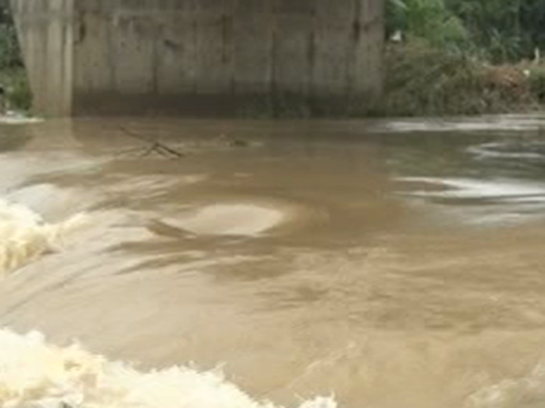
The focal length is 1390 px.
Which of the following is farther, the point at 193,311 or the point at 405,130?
the point at 405,130

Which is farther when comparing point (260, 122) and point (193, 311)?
point (260, 122)

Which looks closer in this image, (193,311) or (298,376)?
(298,376)

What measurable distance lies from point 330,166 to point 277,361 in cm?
901

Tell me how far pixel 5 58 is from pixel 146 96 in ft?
39.8

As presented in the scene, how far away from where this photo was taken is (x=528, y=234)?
33.5 feet

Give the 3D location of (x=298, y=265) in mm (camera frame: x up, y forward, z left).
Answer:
(-405, 9307, -173)

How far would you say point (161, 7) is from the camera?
2498 centimetres

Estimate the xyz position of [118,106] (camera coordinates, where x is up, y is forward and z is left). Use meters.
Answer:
(1.74, 24.91, 2.73)

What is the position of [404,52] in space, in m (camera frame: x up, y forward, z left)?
(3.31, 30.08, -2.87)

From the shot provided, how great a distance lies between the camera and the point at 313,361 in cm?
706

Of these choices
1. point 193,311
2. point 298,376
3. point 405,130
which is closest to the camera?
point 298,376

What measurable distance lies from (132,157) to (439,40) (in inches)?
987

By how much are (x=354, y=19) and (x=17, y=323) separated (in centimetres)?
1829

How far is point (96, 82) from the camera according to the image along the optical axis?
81.4 ft

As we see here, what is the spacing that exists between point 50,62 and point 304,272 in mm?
17977

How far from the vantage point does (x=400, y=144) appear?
2017 cm

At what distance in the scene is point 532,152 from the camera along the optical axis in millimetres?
19055

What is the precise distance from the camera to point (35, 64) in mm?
27413

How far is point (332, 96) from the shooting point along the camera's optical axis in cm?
2640

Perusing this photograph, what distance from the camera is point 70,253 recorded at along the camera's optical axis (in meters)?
10.4

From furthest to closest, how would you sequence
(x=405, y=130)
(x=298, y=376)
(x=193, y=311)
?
(x=405, y=130) > (x=193, y=311) > (x=298, y=376)

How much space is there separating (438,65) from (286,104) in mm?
5538
